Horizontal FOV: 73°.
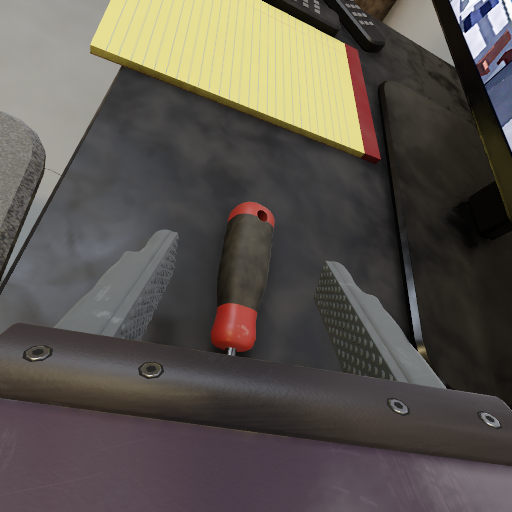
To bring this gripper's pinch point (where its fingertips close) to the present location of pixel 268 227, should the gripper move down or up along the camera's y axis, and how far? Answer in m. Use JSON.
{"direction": "up", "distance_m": 0.026}

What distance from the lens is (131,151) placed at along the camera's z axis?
0.256 metres

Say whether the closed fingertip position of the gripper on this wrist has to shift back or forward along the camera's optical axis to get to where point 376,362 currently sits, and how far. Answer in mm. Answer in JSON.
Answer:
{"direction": "back", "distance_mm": 76}

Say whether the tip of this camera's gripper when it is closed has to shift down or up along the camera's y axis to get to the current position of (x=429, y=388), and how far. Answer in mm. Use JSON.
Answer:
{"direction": "down", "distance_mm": 25}

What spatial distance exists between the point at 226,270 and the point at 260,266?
0.022 meters

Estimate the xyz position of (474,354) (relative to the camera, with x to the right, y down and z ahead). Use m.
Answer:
(0.187, 0.084, 0.292)

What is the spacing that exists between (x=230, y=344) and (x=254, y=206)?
0.096m

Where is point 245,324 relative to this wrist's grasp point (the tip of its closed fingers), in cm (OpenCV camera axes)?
(-0.2, 3.5, 1.8)

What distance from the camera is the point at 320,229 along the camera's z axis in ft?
0.987

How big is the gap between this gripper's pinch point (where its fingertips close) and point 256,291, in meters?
0.034

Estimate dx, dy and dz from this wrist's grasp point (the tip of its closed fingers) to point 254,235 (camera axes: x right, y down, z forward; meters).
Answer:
(0.003, -0.020, 0.043)

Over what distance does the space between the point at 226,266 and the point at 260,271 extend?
0.073 ft

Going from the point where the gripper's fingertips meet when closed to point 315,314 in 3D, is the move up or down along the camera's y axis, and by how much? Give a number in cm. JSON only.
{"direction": "down", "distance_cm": 3.8}

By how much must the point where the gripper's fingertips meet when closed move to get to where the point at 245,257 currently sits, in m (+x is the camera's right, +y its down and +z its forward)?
(-0.003, -0.005, 0.033)

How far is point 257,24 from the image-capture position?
0.399 m

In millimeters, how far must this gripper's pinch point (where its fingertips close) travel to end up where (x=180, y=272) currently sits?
63

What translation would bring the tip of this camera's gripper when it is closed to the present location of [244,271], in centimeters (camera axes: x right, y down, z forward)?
(-0.3, 0.4, 2.9)

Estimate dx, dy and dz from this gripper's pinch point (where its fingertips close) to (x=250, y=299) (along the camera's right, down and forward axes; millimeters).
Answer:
(0, 21, 26)

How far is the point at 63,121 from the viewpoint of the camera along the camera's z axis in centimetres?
110.3

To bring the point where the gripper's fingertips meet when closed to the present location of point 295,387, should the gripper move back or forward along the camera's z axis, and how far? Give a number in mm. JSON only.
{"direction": "back", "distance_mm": 116}
